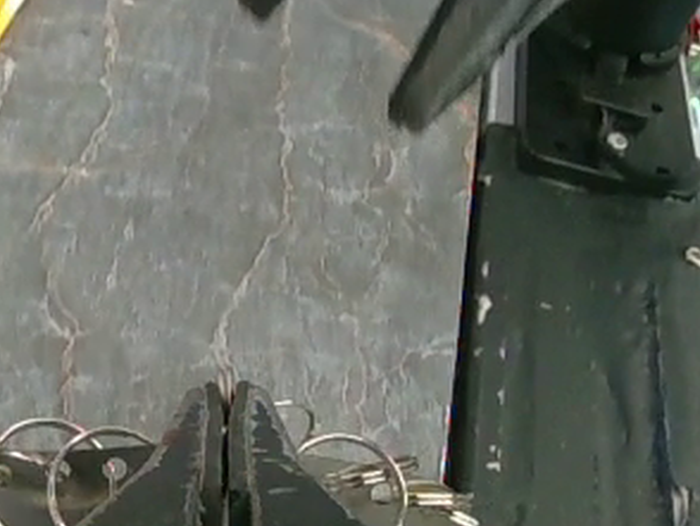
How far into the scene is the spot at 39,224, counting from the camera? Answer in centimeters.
29.6 centimeters or so.
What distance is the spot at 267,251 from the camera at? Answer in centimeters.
The camera is 31.2 centimeters from the spot at 267,251.
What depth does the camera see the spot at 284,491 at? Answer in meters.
It's roughly 0.102 meters from the lens.
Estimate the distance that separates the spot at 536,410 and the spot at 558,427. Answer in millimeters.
Estimated: 8 millimeters.
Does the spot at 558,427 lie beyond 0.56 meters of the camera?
No.
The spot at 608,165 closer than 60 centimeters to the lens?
Yes.
